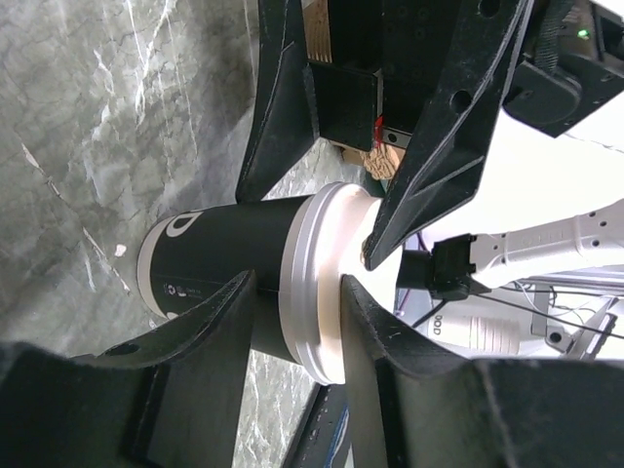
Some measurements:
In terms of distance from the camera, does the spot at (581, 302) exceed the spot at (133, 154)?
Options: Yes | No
Yes
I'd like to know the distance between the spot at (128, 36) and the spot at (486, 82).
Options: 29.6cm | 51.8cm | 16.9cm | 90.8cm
16.9cm
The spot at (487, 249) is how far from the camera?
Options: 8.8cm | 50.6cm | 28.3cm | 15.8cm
50.6cm
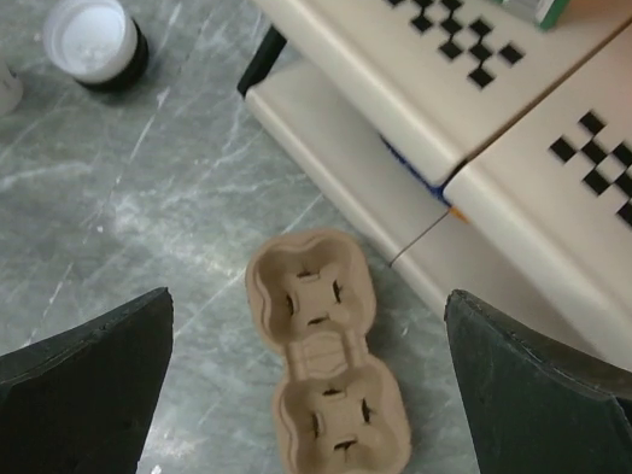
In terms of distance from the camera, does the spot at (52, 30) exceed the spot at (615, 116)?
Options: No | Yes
Yes
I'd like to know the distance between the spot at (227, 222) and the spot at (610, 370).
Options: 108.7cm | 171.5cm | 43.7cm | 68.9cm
43.7cm
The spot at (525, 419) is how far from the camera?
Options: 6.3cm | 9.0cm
9.0cm
